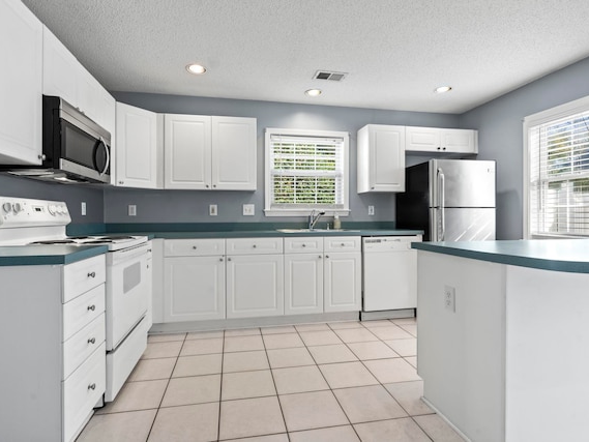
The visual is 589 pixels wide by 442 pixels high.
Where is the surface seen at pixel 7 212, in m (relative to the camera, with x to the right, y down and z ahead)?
(-1.63, -0.05, 1.85)

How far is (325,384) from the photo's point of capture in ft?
6.81

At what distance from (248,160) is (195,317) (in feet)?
5.36

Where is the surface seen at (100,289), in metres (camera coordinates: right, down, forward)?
(-1.05, 0.37, 1.78)

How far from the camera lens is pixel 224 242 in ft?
10.1

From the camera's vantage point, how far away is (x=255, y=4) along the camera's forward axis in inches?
81.0

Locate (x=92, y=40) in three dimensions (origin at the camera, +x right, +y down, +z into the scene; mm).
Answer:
(-1516, -1352, 2455)

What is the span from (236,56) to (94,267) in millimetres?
1970

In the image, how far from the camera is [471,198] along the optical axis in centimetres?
338

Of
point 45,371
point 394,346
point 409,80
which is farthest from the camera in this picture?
point 409,80

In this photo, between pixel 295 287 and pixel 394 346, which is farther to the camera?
pixel 295 287

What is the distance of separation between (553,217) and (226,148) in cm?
322

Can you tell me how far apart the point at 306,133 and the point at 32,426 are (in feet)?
10.9

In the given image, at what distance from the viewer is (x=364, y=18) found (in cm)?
219

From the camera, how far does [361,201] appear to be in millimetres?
3990

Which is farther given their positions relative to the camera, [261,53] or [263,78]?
[263,78]

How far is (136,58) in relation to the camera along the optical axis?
2.73m

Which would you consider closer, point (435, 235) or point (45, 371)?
point (45, 371)

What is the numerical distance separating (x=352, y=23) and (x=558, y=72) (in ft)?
6.93

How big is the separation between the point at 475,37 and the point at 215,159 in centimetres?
246

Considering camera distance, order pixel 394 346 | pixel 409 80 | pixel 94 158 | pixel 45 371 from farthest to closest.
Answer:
1. pixel 409 80
2. pixel 394 346
3. pixel 94 158
4. pixel 45 371

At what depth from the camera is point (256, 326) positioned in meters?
3.20

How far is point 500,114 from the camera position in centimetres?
360
